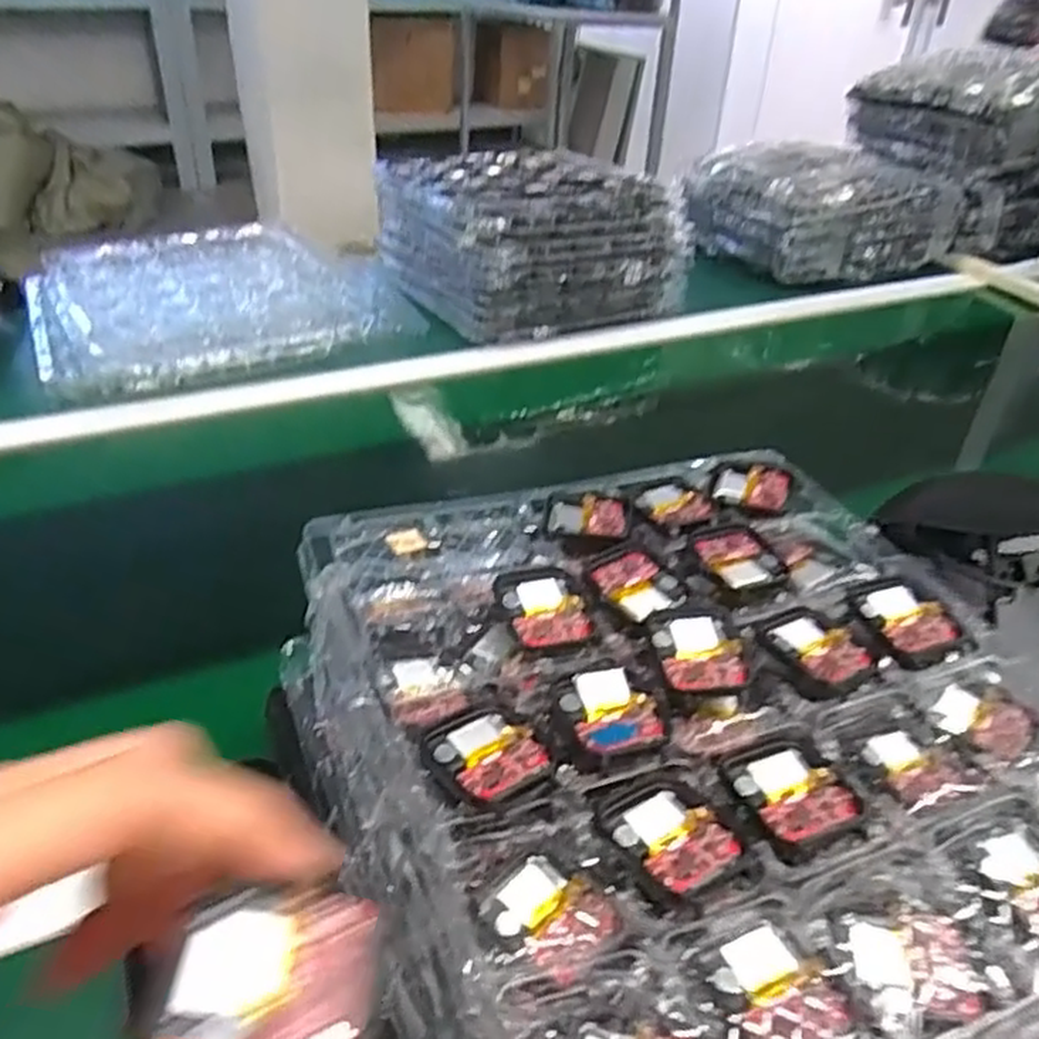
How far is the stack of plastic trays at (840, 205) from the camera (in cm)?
114.9
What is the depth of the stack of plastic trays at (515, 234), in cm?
98.4
